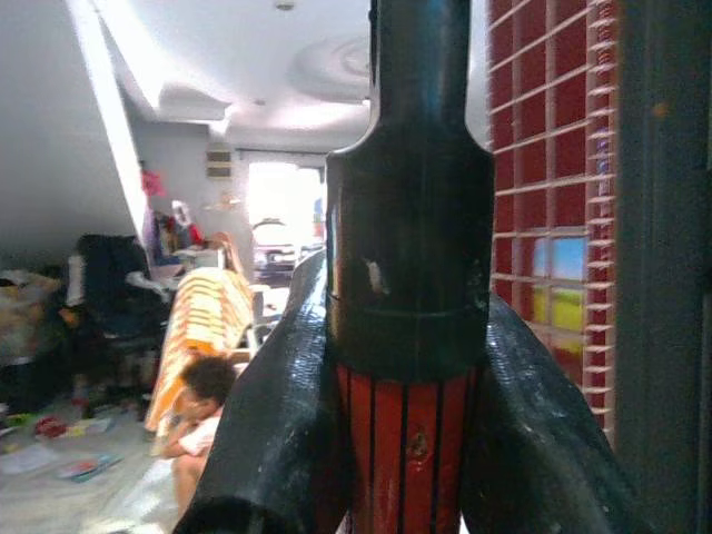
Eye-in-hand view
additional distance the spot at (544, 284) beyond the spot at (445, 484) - 43.0 cm
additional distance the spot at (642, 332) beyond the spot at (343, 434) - 36.4 cm
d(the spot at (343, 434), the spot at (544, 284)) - 47.8 cm
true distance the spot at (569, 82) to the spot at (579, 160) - 8.6 cm
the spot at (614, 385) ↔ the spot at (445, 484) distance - 44.5 cm
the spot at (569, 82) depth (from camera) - 47.7 cm
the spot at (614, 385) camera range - 43.2 cm
